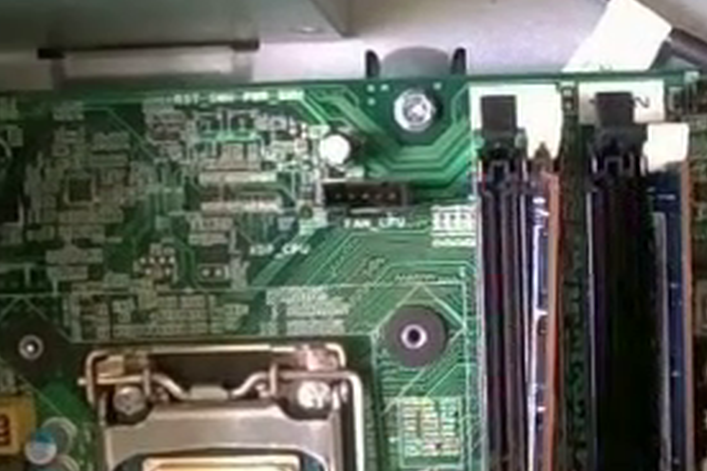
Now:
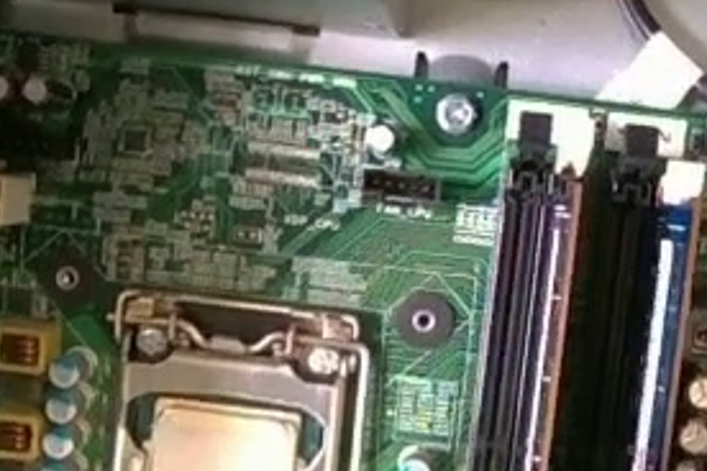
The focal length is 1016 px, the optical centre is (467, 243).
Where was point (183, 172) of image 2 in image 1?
[135, 216]
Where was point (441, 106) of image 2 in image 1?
[399, 104]
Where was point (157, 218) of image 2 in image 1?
[116, 269]
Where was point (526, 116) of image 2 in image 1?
[486, 101]
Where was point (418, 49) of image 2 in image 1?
[366, 48]
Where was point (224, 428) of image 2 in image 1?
out of view
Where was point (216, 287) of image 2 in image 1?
[188, 334]
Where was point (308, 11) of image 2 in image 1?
[241, 24]
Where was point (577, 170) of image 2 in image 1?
[551, 150]
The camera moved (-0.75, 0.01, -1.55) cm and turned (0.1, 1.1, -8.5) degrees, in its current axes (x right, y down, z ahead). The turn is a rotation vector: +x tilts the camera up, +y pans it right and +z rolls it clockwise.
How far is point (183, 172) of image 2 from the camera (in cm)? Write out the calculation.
Match in image 1: (135, 216)
Lens distortion: small
Without the rotation = (135, 216) rotated by (-0.1, -1.1, 8.5) degrees = (121, 167)
Parallax in x = 121 − 183 = -62 px
Pixels from centre = 121 − 467 = -346 px
Depth = (focal length × move right − pixels from centre × move ahead) / parallax = (1016 × (-0.75) − (-346) × (-1.55)) / (-62) = (-762 − 536.3) / (-62) = -1298.3 / (-62) = 20.9 cm
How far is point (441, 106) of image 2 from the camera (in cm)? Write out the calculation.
Match in image 1: (399, 104)
Lens distortion: small
Without the rotation = (399, 104) rotated by (-0.1, -1.1, 8.5) degrees = (401, 96)
Parallax in x = 401 − 441 = -40 px
Pixels from centre = 401 − 467 = -66 px
Depth = (focal length × move right − pixels from centre × move ahead) / parallax = (1016 × (-0.75) − (-66) × (-1.55)) / (-40) = (-762 − 102.3) / (-40) = -864.3 / (-40) = 21.6 cm
